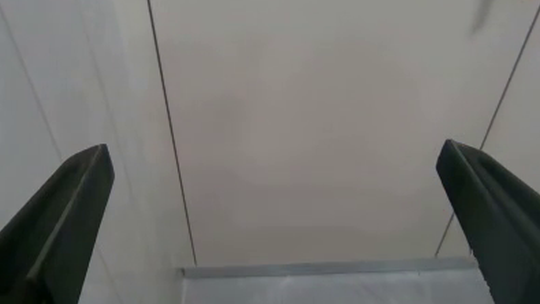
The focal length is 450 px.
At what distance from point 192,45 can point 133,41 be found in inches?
2.50

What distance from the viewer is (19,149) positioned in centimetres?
22.7

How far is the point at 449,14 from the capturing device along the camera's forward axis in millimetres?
454

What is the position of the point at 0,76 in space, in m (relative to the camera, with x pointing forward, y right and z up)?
(0.210, -0.131, 0.037)

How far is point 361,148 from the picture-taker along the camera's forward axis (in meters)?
0.573

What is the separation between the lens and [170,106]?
19.42 inches

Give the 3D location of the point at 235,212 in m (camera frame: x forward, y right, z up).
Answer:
(0.640, -0.051, -0.088)

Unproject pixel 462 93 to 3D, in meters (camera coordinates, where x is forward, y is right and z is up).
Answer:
(0.526, 0.219, 0.066)

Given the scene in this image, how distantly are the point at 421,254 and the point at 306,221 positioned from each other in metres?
0.230

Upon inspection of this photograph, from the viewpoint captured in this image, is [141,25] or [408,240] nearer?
[141,25]

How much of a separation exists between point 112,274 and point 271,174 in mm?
259

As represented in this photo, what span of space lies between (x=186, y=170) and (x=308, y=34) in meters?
0.231

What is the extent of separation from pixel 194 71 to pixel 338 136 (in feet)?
0.637

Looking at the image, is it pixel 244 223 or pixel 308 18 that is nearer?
pixel 308 18

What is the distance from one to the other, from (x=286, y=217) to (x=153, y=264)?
8.10 inches

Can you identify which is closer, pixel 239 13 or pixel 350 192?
pixel 239 13

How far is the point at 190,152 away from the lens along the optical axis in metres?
0.546

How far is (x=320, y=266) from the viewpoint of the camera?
78.7 centimetres

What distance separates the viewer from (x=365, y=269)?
0.821 meters

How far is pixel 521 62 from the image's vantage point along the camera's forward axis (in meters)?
0.503

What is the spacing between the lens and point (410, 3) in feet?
1.454
